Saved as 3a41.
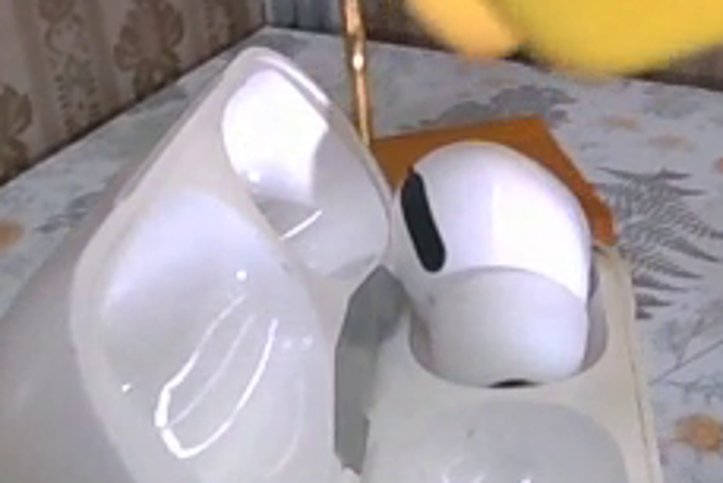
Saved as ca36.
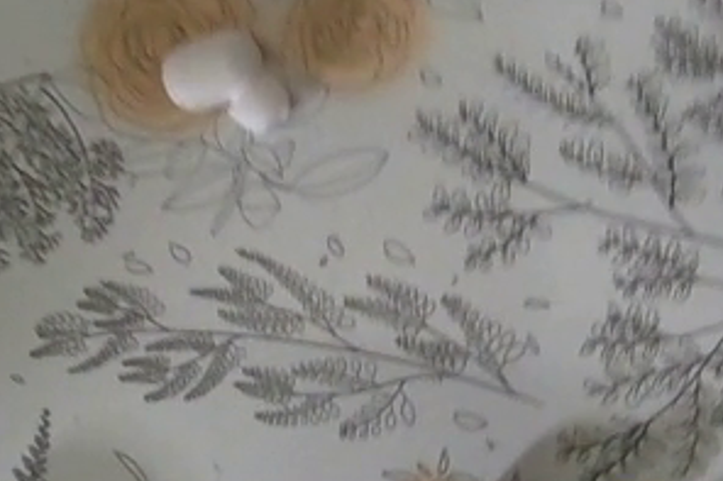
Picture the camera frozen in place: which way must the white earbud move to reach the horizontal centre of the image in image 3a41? left
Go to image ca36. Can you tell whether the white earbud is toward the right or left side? left
